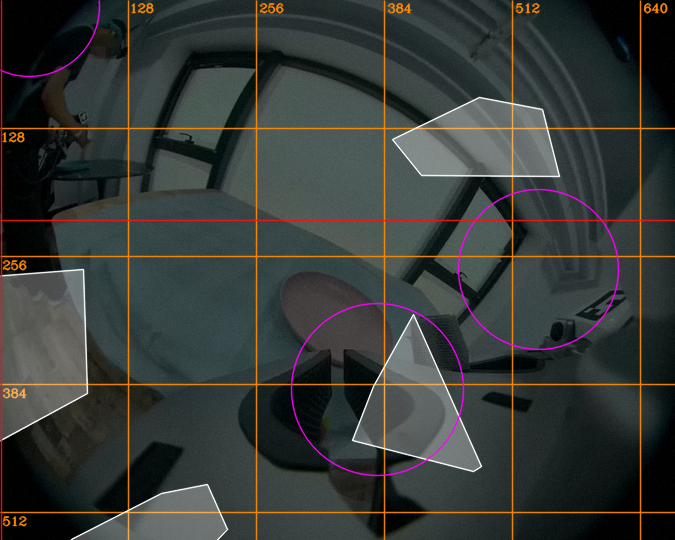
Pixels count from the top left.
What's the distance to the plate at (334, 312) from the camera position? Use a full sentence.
From the viewpoint of this photo, the plate at (334, 312) is 340 mm away.
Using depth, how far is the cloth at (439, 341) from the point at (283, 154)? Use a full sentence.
The direct distance between the cloth at (439, 341) and the point at (283, 154) works out to 1225 mm.
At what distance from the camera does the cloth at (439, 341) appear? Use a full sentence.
The cloth at (439, 341) sits 115 mm from the camera.
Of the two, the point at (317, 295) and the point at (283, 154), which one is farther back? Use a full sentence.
Out of the point at (317, 295) and the point at (283, 154), the one further from the camera is the point at (283, 154).
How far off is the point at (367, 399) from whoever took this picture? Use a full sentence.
As far as I can tell, the point at (367, 399) is 75 mm from the camera.
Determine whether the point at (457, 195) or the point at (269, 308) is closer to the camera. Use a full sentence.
For the point at (457, 195) versus the point at (269, 308), closer to the camera is the point at (269, 308).
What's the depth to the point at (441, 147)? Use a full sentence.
In this image, the depth of the point at (441, 147) is roughly 823 mm.
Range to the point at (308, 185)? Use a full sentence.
The range from the camera to the point at (308, 185) is 975 mm.
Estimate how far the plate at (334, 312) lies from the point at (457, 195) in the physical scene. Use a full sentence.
From the point at (457, 195) to the plate at (334, 312) it is 1237 mm.
